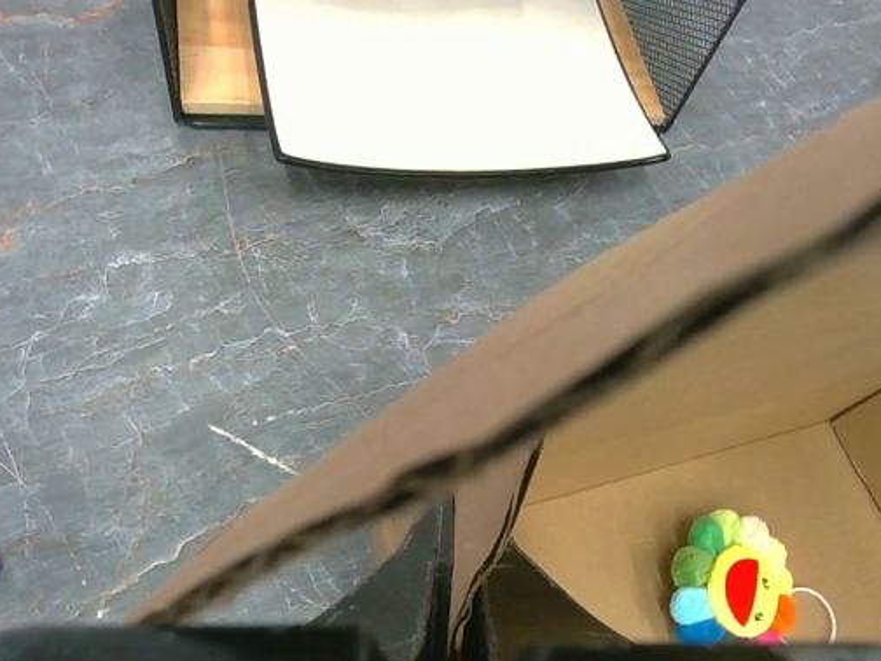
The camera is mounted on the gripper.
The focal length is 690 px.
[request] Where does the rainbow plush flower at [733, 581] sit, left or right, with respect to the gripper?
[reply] Right.
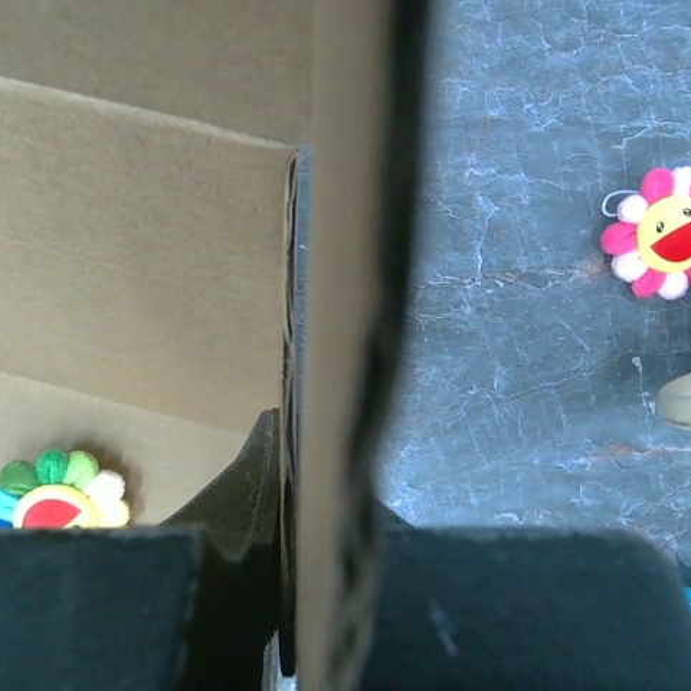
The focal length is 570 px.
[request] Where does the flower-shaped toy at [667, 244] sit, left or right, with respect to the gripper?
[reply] Right.
